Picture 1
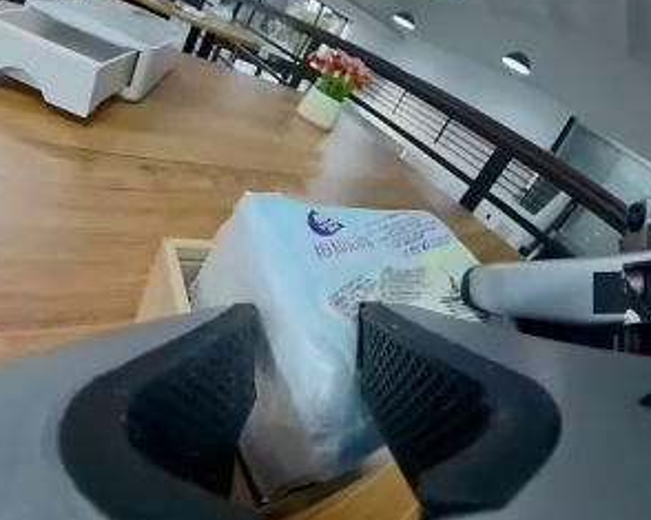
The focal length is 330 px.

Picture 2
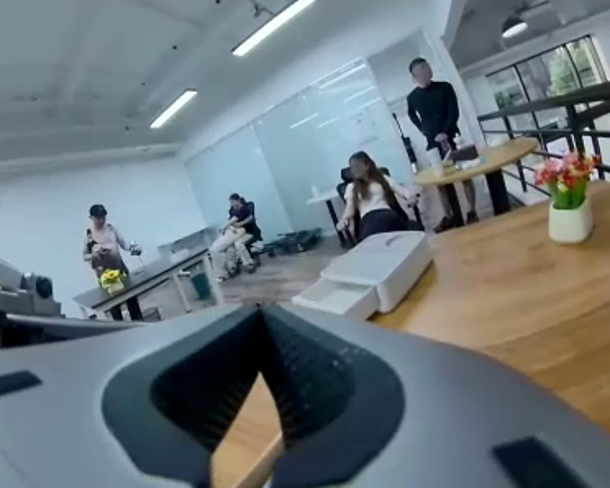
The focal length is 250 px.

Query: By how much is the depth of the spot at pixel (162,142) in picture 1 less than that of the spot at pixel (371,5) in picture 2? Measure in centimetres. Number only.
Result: 205.5
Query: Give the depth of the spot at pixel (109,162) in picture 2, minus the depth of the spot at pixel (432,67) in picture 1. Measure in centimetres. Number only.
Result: -167.0
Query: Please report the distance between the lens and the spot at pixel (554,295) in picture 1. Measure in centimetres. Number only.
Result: 14.1
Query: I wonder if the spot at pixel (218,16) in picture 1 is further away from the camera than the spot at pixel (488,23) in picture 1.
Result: nope
